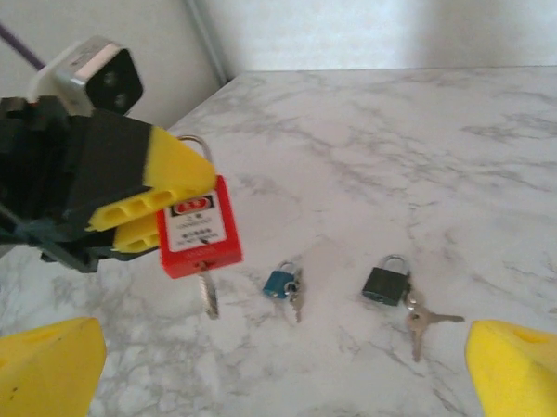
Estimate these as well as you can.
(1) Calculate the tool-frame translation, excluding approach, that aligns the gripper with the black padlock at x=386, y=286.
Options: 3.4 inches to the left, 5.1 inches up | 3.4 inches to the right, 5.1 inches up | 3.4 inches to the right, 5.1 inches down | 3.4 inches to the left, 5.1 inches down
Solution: 3.4 inches to the right, 5.1 inches down
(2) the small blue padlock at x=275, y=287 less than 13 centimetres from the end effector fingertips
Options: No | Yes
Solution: No
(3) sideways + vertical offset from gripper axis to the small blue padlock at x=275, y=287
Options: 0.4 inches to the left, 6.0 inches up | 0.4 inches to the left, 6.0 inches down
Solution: 0.4 inches to the left, 6.0 inches down
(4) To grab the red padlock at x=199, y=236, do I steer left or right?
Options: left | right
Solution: left
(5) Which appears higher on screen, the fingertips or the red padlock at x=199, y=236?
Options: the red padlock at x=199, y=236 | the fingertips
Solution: the red padlock at x=199, y=236
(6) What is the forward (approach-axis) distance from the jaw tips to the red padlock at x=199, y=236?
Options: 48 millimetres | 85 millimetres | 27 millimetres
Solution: 85 millimetres
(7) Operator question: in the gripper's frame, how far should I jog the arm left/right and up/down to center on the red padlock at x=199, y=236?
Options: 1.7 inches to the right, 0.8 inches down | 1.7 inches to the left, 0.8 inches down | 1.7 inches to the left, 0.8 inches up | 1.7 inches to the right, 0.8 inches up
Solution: 1.7 inches to the left, 0.8 inches down
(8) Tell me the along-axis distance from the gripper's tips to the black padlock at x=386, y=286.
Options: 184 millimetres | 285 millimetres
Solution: 184 millimetres
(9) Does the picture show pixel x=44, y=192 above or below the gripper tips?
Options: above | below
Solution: above
